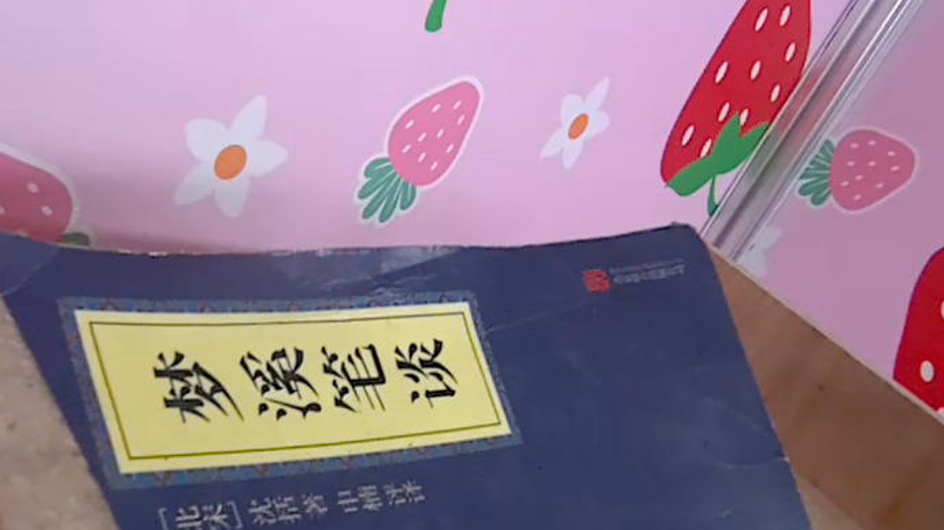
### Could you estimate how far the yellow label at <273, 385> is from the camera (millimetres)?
Approx. 185 millimetres.

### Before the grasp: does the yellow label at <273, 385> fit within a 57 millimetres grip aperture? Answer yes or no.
Yes.

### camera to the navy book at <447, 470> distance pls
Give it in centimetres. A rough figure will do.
Approx. 19 centimetres.

